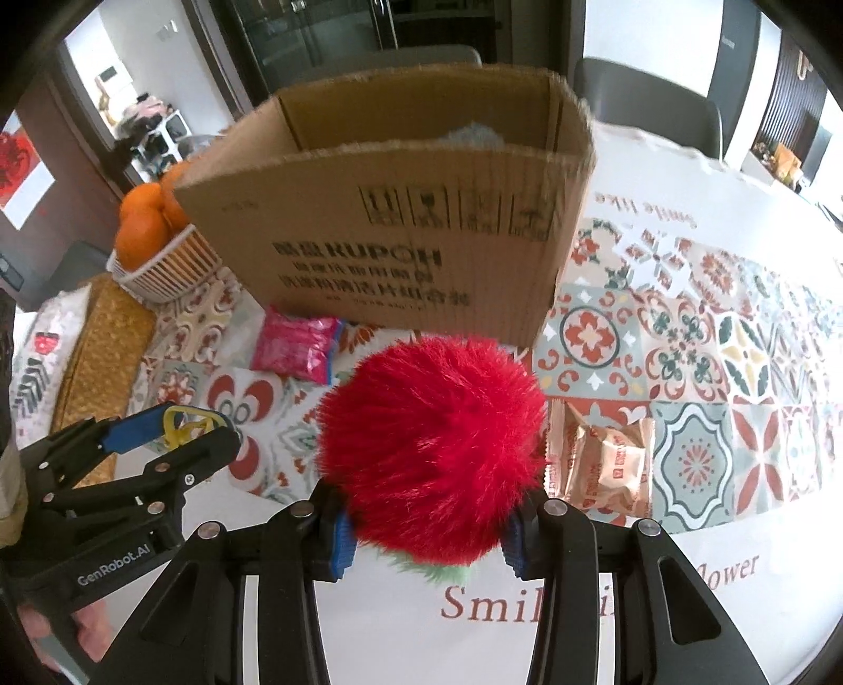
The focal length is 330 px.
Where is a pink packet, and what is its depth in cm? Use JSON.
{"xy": [294, 345], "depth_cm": 22.5}
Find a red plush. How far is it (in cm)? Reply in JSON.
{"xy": [428, 441], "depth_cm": 7.6}
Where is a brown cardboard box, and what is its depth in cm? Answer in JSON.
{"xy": [335, 201], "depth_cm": 13.2}
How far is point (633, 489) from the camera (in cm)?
15.4
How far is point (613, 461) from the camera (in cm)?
15.9
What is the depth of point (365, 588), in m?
0.171
